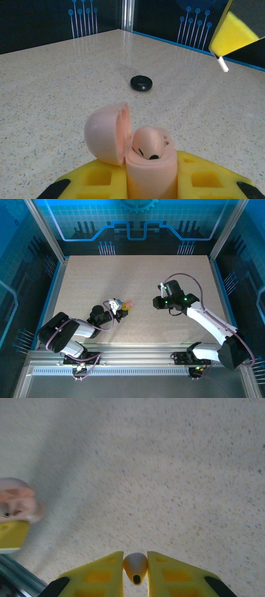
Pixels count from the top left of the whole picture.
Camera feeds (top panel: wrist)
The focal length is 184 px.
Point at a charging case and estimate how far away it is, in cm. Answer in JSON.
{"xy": [150, 169], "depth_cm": 6.2}
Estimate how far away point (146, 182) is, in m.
0.063
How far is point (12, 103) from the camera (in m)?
0.316
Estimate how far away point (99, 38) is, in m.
0.677
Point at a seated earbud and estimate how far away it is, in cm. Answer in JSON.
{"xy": [148, 143], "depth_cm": 6.8}
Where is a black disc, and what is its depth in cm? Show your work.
Position in the image: (141, 83)
Endpoints: (130, 83), (152, 83)
Size in the image = 152 − 130 = 22 px
Real size ≈ 4.8 cm
Distance from the camera = focal length × real size / size in the image = 184 × 4.8 / 22 = 40.1 cm
